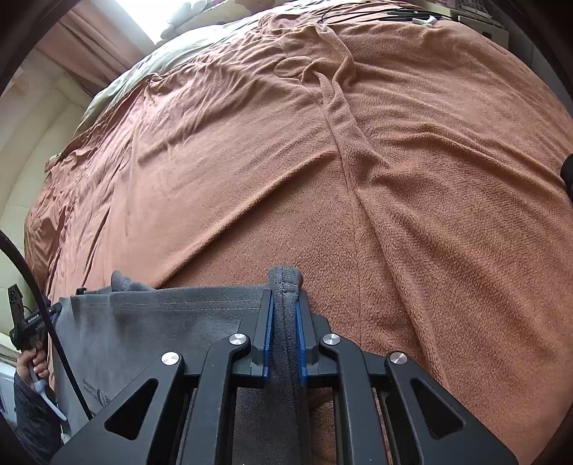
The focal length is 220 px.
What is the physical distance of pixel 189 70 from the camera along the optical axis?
40.7cm

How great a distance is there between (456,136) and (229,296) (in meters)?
0.219

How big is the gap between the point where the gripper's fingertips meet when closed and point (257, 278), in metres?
0.040

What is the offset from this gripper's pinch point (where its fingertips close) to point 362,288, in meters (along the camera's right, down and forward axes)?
(0.048, -0.006, 0.005)

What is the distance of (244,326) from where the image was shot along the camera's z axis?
0.097m

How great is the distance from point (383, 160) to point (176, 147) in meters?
0.289

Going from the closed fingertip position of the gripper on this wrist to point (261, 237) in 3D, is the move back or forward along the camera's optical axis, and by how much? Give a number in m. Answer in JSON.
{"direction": "forward", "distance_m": 0.048}

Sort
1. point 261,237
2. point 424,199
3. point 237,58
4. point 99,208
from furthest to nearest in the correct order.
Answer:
point 99,208, point 237,58, point 261,237, point 424,199

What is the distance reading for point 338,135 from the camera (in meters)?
0.183

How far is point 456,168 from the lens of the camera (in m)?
0.132

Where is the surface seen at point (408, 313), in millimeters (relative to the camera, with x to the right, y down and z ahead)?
(72, 43, 113)

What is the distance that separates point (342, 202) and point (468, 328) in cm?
12.6

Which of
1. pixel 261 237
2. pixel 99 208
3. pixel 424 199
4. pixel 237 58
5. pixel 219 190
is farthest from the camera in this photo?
pixel 99 208

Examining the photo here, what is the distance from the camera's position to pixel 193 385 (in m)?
0.067

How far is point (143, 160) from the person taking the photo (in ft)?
1.079

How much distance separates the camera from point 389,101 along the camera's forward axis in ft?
0.584

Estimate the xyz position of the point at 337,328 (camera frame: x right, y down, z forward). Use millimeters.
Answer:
(33, 54, 130)

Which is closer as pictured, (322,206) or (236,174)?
(322,206)

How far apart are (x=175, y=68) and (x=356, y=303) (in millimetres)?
841

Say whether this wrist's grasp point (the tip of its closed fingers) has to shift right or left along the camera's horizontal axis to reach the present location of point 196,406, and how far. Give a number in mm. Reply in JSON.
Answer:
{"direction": "left", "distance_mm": 26}

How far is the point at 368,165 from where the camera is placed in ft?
0.522

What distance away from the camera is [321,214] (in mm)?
165

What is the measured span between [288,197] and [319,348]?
125 millimetres

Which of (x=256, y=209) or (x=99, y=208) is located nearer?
(x=256, y=209)

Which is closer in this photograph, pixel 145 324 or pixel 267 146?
pixel 145 324

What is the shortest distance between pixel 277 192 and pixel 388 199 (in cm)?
8.8

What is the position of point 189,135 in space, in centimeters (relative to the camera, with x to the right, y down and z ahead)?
(-14.2, -15.6, 29.0)
